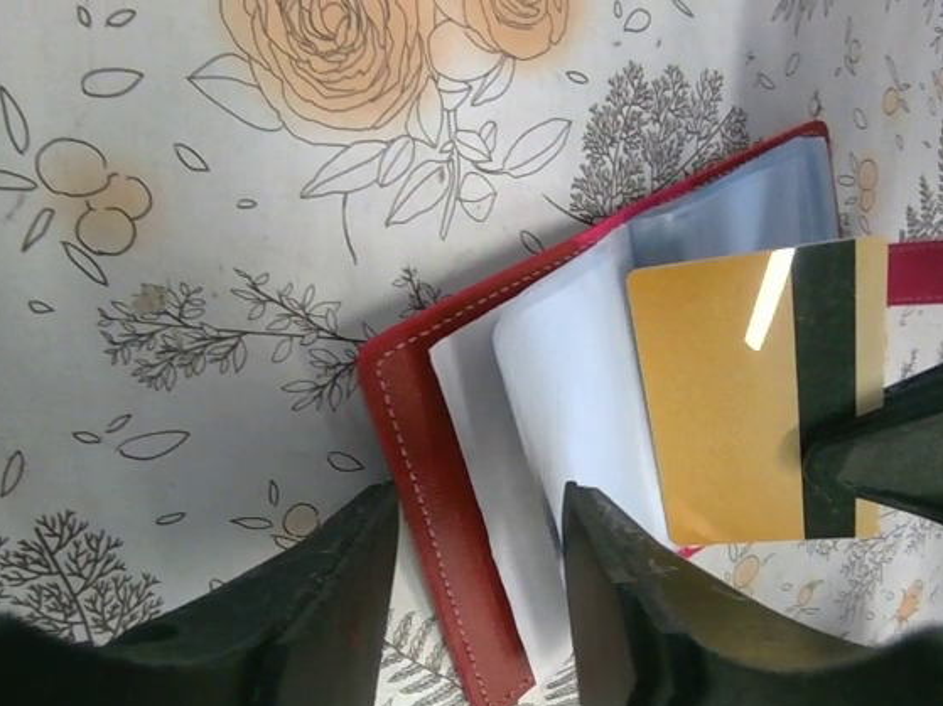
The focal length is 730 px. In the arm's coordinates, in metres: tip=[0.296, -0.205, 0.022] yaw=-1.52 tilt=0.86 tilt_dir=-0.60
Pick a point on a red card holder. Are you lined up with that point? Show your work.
Red card holder: at (451, 529)
Where the gripper would land, going straight down: (461, 493)
Gap right in the image ≈ -0.002 m
Gap up in the image ≈ -0.008 m
Image right, in the arm's axes = (cos(yaw), sin(yaw)) = (cos(-1.52), sin(-1.52)) = (0.051, -0.999)
Image up, in the arm's axes = (-sin(yaw), cos(yaw)) = (0.999, 0.051)
Move = gap right × image right + gap up × image up = -0.002 × (0.051, -0.999) + (-0.008) × (0.999, 0.051) = (-0.008, 0.002) m
New position = tip + move = (0.296, -0.205) + (-0.008, 0.002) = (0.288, -0.203) m
Length of the move = √((-0.008)² + 0.002²) = 0.008 m
Lined up (within 0.02 m)? 0.008 < 0.02, so yes
